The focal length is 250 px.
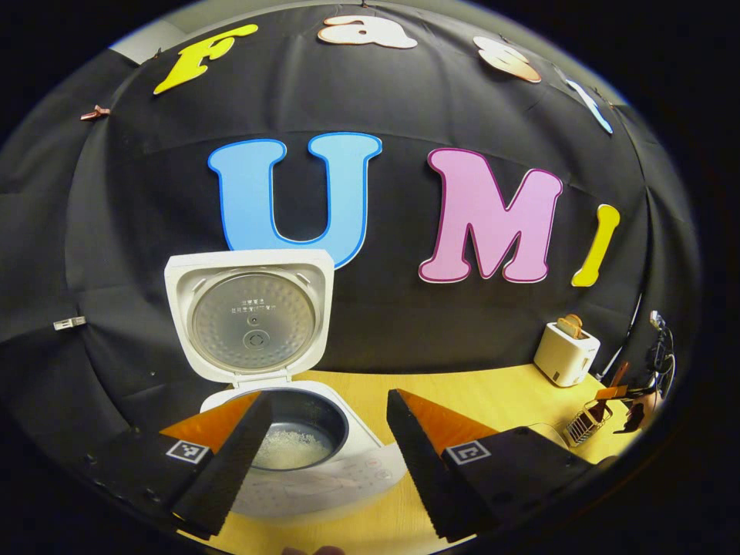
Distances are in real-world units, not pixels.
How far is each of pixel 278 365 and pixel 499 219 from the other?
1.746 feet

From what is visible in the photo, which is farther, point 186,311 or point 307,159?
point 307,159

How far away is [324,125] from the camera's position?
0.372 m

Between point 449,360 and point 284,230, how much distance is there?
0.564m

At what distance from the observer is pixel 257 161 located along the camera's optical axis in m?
0.379

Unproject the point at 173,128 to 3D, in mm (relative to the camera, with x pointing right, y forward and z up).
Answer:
(-410, 314, 389)

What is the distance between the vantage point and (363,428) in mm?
296

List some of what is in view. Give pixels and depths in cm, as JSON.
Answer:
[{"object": "white rice cooker", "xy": [270, 370], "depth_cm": 37.3}]

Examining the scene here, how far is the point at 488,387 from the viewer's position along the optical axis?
1.997 ft

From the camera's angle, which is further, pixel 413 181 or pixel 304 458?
pixel 413 181

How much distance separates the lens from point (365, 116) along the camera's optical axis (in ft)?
1.218

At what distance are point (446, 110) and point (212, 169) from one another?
487 millimetres

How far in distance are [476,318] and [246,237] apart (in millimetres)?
563

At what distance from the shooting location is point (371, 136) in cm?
38.6

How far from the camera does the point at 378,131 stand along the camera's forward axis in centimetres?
38.4

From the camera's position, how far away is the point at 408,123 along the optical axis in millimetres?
381

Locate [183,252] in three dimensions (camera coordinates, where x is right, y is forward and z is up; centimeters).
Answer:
(-40.6, 43.0, 6.7)

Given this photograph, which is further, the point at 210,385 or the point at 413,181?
the point at 210,385
